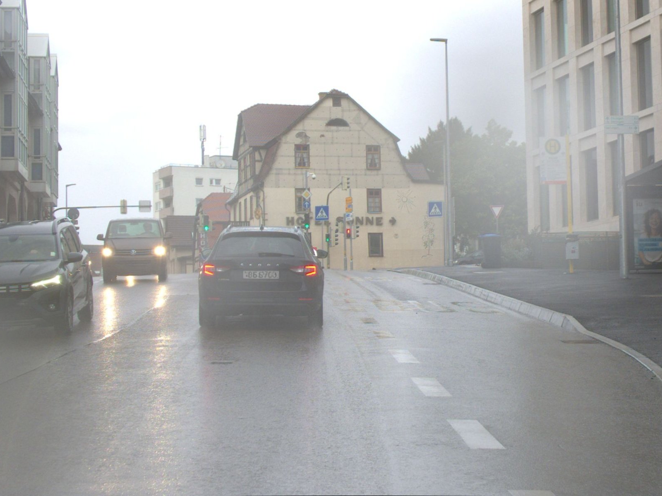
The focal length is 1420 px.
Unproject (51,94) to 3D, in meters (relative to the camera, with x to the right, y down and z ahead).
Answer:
(-11.32, -6.18, 57.50)

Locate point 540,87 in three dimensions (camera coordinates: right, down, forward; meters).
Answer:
(10.26, -7.82, 69.35)

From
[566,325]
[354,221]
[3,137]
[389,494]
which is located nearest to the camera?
[389,494]

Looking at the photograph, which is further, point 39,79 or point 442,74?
point 442,74

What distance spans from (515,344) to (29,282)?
674cm

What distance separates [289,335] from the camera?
1851 centimetres

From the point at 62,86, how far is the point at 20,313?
40.4 m

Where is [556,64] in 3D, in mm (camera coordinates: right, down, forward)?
(10749, -8702, 67536)

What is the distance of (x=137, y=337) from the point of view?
18767mm

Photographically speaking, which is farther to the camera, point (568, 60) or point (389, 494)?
point (568, 60)

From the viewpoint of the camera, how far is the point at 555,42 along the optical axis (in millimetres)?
69372

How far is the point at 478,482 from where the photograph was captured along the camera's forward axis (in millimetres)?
8486

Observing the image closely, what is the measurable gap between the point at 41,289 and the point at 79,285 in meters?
0.55

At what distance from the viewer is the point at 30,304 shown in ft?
63.9

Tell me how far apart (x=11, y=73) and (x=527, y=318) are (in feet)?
91.8

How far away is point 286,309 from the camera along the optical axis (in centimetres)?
1924

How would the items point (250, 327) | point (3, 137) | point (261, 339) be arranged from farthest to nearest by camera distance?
point (3, 137) > point (250, 327) > point (261, 339)

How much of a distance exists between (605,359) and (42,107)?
3683cm

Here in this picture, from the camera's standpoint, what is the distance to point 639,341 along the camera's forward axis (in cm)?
1839

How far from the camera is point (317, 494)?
812 centimetres

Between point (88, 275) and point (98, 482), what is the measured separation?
11.7 metres

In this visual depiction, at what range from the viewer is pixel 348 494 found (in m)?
8.04

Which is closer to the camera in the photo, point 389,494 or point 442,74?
point 389,494
